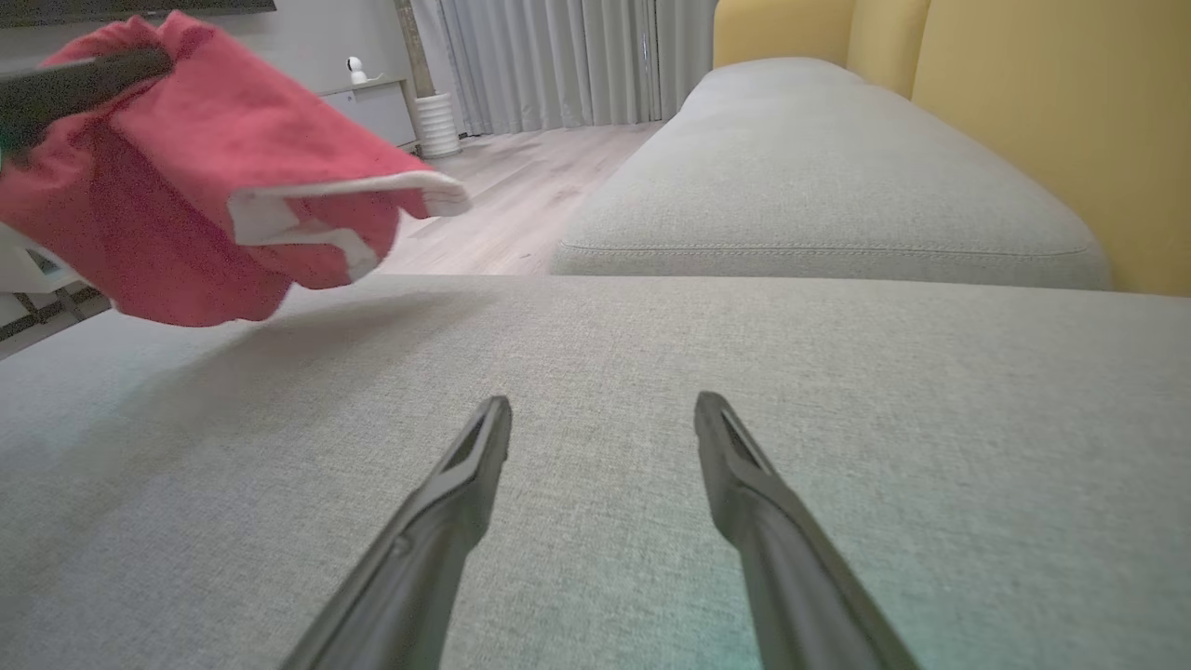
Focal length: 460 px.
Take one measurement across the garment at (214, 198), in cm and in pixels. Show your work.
Physical span ≈ 14.9 cm
Endpoints: (139, 317), (291, 80)
Span in pixels = √((291 − 139)² + (317 − 80)²) = 282 px
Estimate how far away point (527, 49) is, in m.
3.232
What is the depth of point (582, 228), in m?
0.526
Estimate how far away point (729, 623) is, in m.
0.120
